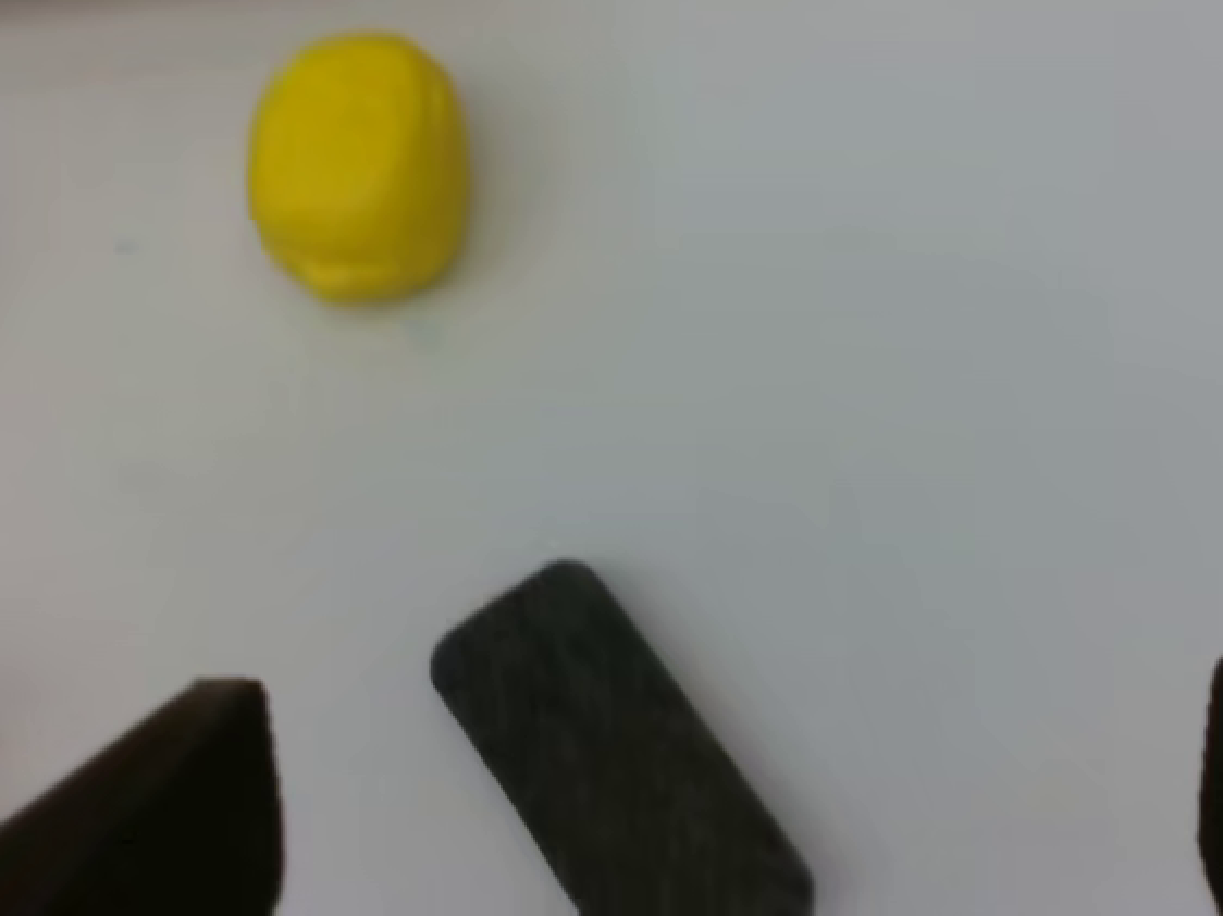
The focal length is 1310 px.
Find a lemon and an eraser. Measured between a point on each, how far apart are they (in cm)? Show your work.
Lemon: pixel (360, 162), depth ≈ 35.0 cm
Eraser: pixel (621, 749), depth ≈ 32.0 cm
Gap across the image ≈ 16.4 cm
Depth gap = 35.0 - 32.0 = 3.0 cm
Straight-line distance = sqrt(gap across the image^2 + depth gap^2) = sqrt(16.4^2 + 3.0^2) = 16.7 cm
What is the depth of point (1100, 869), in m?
0.32
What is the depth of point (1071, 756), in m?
0.33
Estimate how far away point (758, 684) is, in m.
0.34
